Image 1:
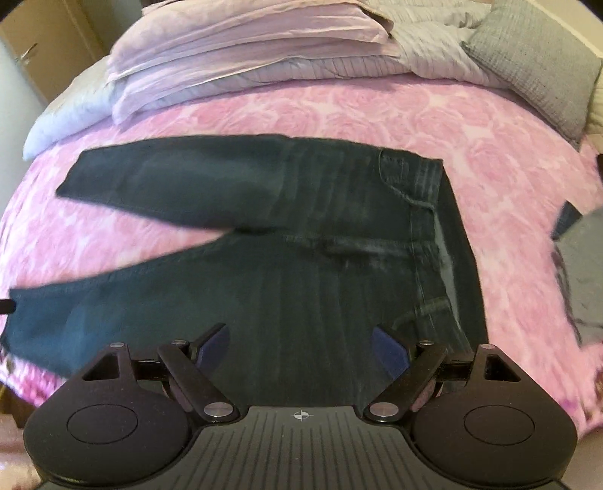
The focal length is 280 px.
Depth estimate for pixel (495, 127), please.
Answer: approx. 495 millimeters
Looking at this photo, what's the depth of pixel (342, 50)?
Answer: approx. 518 millimeters
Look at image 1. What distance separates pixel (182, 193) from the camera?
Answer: approx. 490 millimeters
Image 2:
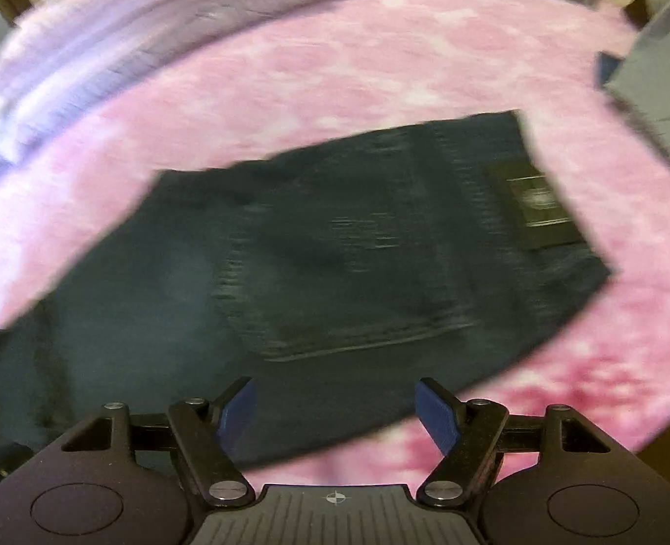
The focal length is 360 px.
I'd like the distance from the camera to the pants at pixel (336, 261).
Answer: approx. 265 millimeters
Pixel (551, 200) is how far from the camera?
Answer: approx. 257 millimeters
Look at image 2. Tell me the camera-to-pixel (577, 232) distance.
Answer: approx. 243 millimeters
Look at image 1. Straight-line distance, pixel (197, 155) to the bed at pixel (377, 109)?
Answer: approx. 401 millimeters
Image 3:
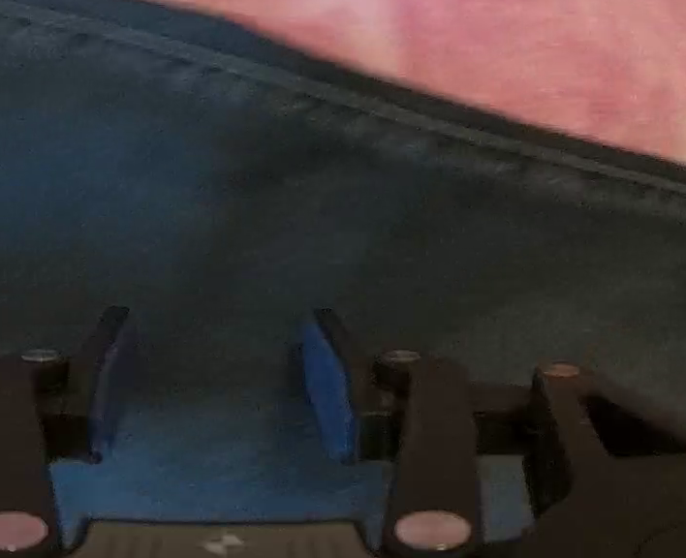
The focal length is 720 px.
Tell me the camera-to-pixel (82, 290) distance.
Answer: approx. 184 millimeters
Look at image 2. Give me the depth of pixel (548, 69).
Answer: approx. 372 millimeters
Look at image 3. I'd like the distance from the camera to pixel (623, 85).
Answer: approx. 251 millimeters
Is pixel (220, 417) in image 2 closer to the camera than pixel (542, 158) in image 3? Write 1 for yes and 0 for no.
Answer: 1
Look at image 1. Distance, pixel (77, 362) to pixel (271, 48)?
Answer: approx. 765 millimeters
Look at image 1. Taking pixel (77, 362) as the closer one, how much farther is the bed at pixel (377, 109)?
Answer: approx. 182 millimeters
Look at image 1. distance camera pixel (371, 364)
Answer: approx. 308 millimeters
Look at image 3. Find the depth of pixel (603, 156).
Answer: approx. 224 millimeters
